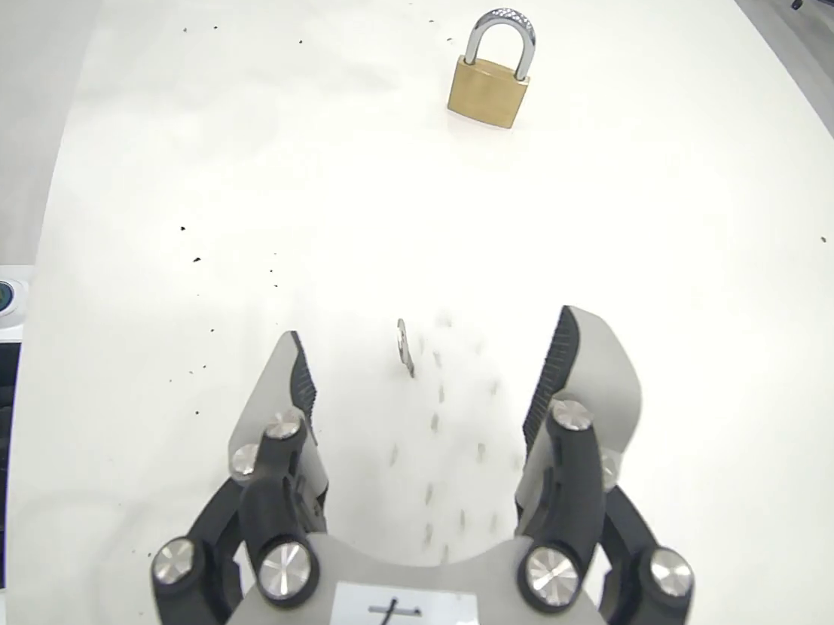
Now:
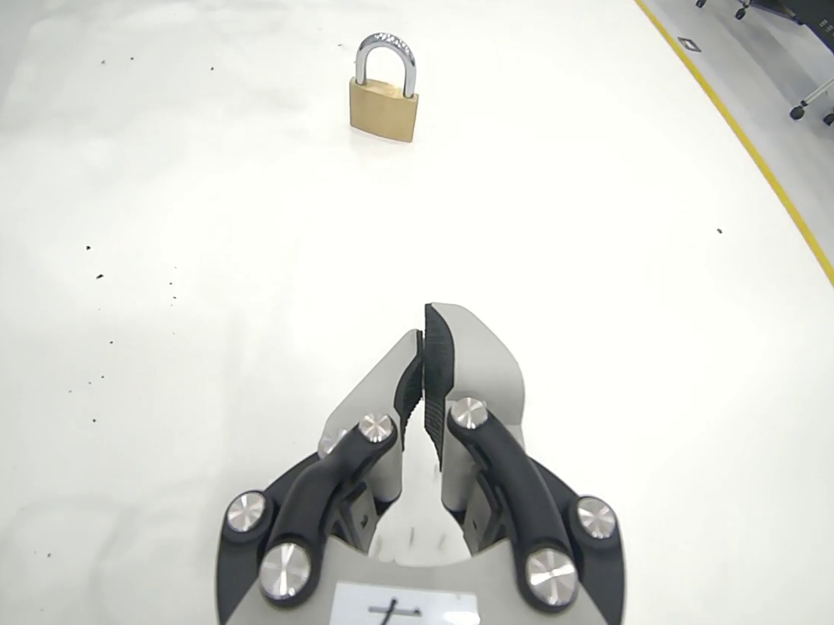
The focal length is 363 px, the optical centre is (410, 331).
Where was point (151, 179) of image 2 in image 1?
[243, 157]
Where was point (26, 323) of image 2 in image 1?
[119, 304]
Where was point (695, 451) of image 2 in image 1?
[809, 471]
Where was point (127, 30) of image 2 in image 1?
out of view
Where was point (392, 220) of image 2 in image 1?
[498, 211]
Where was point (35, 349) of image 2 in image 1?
[129, 332]
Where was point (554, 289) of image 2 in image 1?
[669, 294]
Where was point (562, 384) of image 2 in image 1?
[681, 396]
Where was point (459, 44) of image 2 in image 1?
[555, 25]
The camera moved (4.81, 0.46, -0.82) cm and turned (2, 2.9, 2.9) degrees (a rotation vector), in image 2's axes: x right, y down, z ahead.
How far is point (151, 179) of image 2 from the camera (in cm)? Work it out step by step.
Same point in image 1: (243, 157)
Lens distortion: too large to triangulate
Depth by eye ≈ 21.5 cm
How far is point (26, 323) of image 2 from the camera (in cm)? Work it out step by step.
Same point in image 1: (119, 304)
Lens distortion: too large to triangulate
Depth by eye ≈ 17.5 cm
